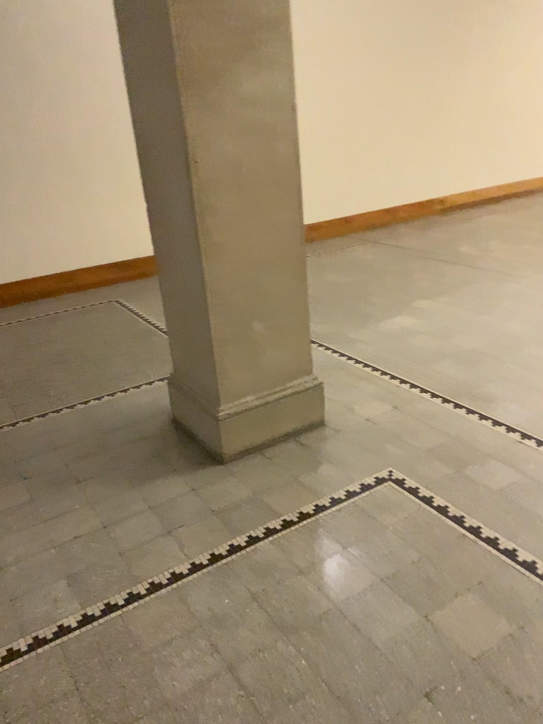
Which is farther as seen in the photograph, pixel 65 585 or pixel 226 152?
pixel 226 152

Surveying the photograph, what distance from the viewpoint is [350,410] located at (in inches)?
126

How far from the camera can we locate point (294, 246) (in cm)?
276

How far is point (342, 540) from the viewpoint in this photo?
2270mm

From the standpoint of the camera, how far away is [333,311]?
15.6 ft

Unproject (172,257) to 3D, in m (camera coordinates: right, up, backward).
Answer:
(-0.44, 0.44, -2.70)

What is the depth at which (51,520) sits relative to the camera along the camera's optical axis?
252cm

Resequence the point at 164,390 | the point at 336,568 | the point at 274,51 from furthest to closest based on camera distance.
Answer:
the point at 164,390 > the point at 274,51 > the point at 336,568

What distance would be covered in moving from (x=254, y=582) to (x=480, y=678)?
78 centimetres

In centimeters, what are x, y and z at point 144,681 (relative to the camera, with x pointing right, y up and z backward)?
(-37, -96, -175)

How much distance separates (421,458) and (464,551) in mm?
636

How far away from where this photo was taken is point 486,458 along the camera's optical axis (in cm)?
270

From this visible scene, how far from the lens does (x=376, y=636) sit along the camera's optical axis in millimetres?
1843

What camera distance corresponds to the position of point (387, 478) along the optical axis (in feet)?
8.58

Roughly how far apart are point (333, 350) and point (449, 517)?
1.80 metres

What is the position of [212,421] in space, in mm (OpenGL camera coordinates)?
(-273, -316, -2811)

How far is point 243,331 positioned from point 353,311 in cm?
215

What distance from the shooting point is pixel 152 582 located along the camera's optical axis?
213 centimetres

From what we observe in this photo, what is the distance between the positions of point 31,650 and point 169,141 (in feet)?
6.43

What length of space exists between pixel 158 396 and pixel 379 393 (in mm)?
1306

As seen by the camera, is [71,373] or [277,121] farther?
[71,373]

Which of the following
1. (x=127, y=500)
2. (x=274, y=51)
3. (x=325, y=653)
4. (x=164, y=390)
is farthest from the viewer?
(x=164, y=390)

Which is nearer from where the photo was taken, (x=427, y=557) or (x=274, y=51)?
(x=427, y=557)
